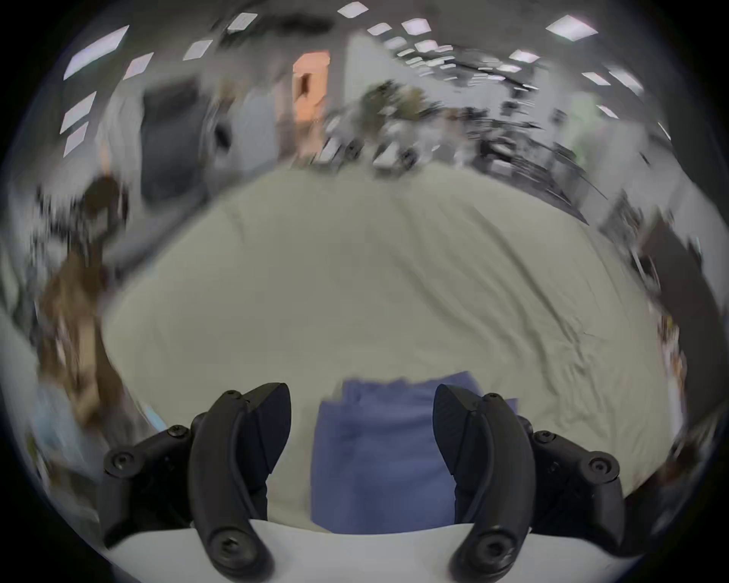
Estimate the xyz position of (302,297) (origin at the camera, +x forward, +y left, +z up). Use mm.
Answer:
(338, 99, -8)

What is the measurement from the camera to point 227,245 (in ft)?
1.47

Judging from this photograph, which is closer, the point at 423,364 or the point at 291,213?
the point at 423,364

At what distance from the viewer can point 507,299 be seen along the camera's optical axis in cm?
32.4

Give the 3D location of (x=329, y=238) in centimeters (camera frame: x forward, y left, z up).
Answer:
(44.2, 7.4, 11.3)

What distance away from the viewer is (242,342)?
28.2cm

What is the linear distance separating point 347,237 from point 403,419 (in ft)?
1.16

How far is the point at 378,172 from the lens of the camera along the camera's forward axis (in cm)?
65.3

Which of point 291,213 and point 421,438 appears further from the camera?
point 291,213

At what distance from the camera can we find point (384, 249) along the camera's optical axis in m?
0.41

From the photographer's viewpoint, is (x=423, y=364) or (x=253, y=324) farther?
(x=253, y=324)

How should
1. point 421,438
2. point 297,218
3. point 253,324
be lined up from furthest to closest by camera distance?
point 297,218 > point 253,324 > point 421,438

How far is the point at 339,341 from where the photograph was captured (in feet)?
0.94

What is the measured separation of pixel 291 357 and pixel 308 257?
20.4cm

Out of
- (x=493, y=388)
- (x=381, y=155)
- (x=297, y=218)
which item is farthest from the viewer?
(x=381, y=155)

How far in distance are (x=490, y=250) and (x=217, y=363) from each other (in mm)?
552

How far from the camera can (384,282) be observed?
356 mm

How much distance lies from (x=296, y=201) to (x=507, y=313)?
23.46 inches

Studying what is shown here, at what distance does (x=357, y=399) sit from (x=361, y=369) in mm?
41

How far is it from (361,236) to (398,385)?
31.0 cm

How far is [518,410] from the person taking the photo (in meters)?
0.20

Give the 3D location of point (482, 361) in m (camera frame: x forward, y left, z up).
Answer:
(0.257, -0.160, -0.093)

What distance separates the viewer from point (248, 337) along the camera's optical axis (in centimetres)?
28.8
